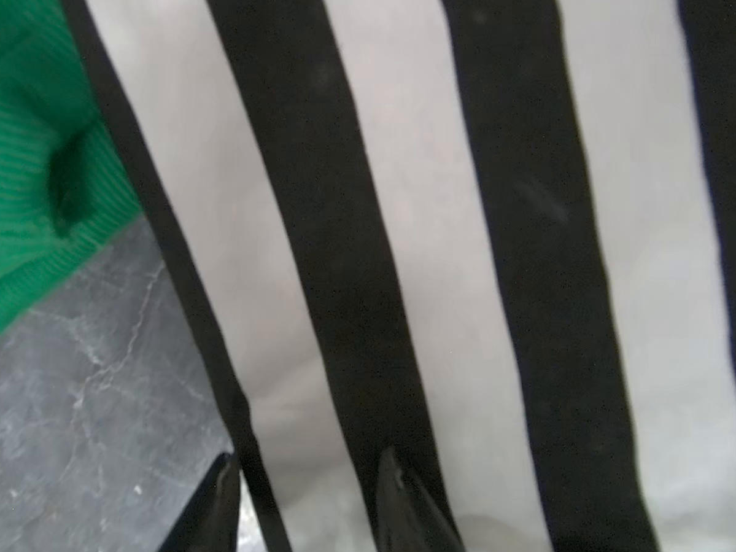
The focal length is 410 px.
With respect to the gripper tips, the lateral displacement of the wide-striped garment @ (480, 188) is 32 mm to the right.
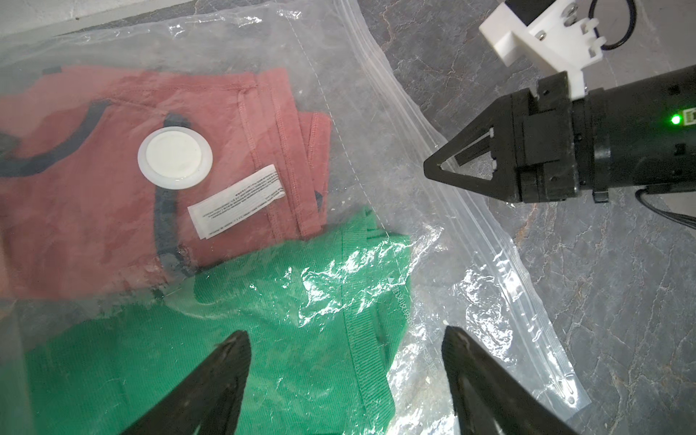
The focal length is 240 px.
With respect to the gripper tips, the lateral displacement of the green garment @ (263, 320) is 69 mm to the left.
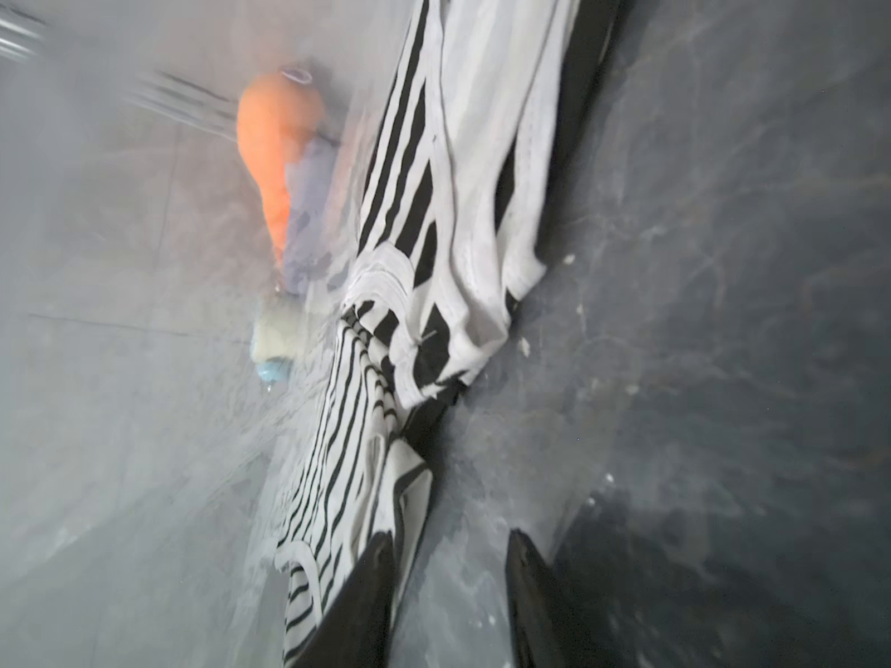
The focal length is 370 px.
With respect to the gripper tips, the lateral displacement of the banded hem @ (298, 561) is 111 mm to the left.
